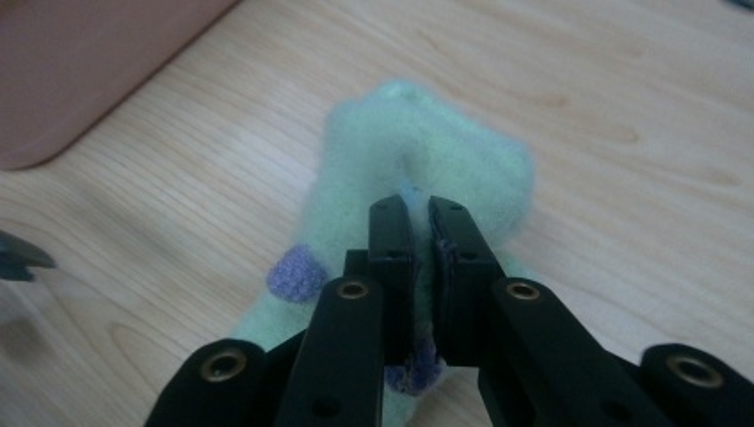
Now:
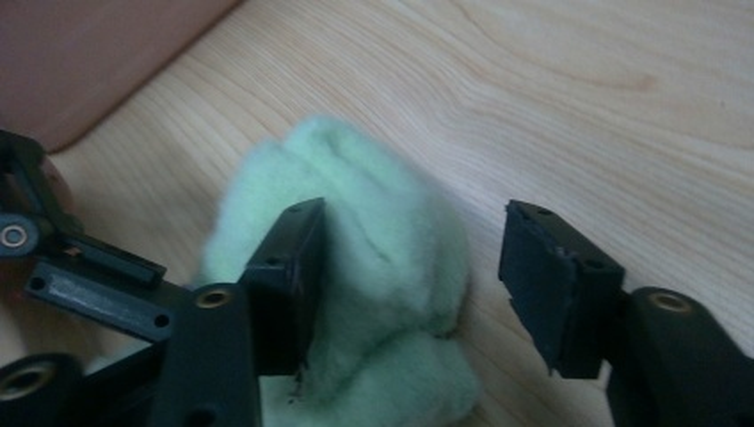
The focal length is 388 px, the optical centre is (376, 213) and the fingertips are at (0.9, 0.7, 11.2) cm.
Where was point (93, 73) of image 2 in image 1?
[88, 83]
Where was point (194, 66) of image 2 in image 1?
[184, 77]
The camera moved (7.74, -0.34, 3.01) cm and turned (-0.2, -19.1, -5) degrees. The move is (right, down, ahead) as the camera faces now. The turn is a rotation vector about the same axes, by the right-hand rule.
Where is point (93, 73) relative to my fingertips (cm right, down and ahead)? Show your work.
In image 1: (88, 83)
Lens distortion: small
With the camera's turn undone = (88, 83) rotated by (0.2, 19.1, 5) degrees = (263, 86)
Shift in x = 263 − 93 = 170 px
Pixels from centre = 263 − 376 = -113 px
Depth = (focal length × move right − pixels from centre × move ahead) ÷ shift = (388 × 7.74 − (-113) × 3.01) ÷ 170 = (3003.12 − (-340.13)) ÷ 170 = 3343.25 ÷ 170 = 19.7 cm
Right of the camera ≈ -14.6 cm
Down from the camera ≈ -7.1 cm
Offset = (right, down, depth) − fingertips = (-14.6, -7.1, 19.7) − (0.9, 0.7, 11.2) = (-15.5, -7.8, 8.5) cm
Between the fingers? no
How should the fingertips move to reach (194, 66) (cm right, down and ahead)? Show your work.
In image 1: (184, 77)
Lens distortion: small
With the camera's turn undone = (184, 77) rotated by (0.2, 19.1, 5) degrees = (338, 79)
Shift in x = 338 − 194 = 144 px
Pixels from centre = 338 − 376 = -38 px
Depth = (focal length × move right − pixels from centre × move ahead) ÷ shift = (388 × 7.74 − (-38) × 3.01) ÷ 144 = (3003.12 − (-114.38)) ÷ 144 = 3117.5 ÷ 144 = 21.6 cm
Right of the camera = (x − centre x) × depth ÷ focal length = (194 − 376) × 21.6 ÷ 388 = -10.1 cm
Down from the camera = (y − centre y) × depth ÷ focal length = (66 − 213) × 21.6 ÷ 388 = -8.2 cm
Offset = (right, down, depth) − fingertips = (-10.1, -8.2, 21.6) − (0.9, 0.7, 11.2) = (-11.0, -8.9, 10.4) cm
Between the fingers? no
